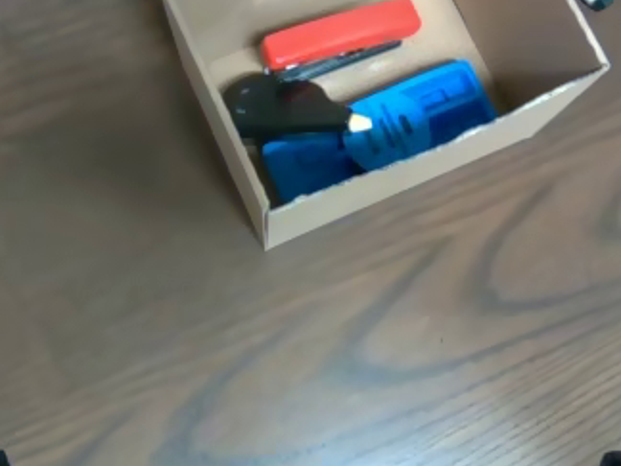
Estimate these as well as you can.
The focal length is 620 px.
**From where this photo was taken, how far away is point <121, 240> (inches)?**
15.0 inches

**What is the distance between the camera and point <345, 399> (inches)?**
14.6 inches

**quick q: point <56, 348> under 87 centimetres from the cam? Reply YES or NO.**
YES

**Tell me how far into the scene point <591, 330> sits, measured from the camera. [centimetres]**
38.9 centimetres

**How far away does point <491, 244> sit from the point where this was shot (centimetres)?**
39.7 centimetres

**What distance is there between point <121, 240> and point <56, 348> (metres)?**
0.075 metres

